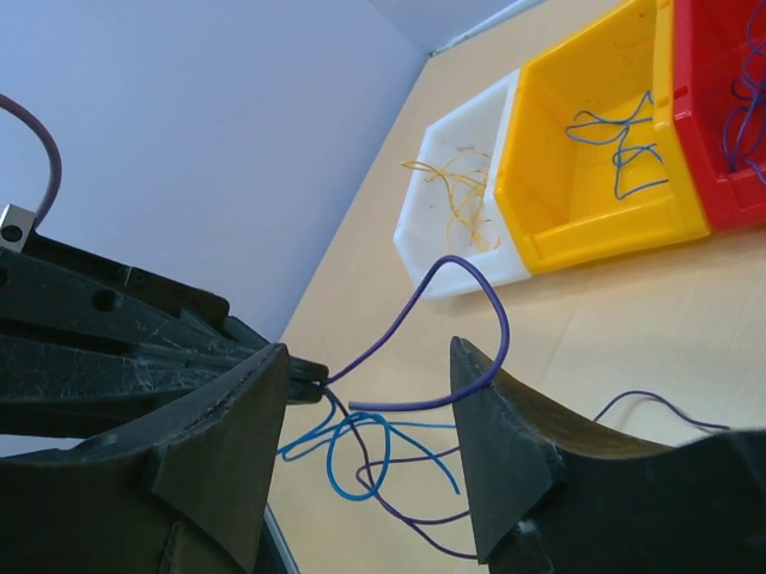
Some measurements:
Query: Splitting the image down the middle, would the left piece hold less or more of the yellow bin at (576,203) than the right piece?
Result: Less
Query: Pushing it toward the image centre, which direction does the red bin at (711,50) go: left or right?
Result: Left
